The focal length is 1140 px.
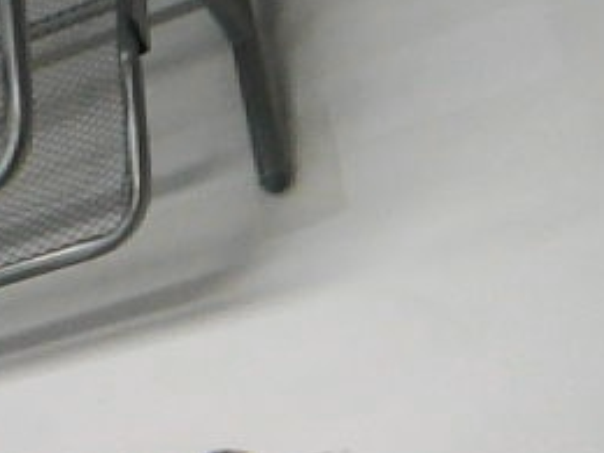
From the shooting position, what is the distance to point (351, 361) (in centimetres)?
35.1

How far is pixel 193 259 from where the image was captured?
0.389 meters

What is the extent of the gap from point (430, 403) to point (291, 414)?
0.044 meters

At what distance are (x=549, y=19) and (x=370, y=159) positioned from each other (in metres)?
0.069

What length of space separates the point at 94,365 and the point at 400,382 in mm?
111

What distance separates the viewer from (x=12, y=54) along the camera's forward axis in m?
0.286

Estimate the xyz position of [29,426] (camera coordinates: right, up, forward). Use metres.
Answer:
(-0.095, -0.070, 0.392)

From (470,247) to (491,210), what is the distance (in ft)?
0.042

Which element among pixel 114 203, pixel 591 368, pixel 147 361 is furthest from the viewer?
pixel 147 361

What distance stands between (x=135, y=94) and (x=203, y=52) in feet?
0.293

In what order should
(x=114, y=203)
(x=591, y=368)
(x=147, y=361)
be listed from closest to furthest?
(x=591, y=368), (x=114, y=203), (x=147, y=361)

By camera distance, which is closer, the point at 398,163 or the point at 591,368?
the point at 591,368

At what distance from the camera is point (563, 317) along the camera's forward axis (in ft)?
1.080

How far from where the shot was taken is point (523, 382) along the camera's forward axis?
1.072 ft

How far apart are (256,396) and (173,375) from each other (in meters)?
0.032

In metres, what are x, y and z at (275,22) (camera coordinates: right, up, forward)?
(-0.010, 0.073, 0.412)

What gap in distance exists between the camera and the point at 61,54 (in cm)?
43.6

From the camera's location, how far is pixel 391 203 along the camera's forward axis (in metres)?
0.365

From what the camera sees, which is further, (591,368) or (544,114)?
(544,114)

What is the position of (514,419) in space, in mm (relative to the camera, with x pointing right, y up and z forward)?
(58, -53, 324)

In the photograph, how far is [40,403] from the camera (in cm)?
39.3

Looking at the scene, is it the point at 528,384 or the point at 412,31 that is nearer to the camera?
the point at 528,384

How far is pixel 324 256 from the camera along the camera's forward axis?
14.48 inches
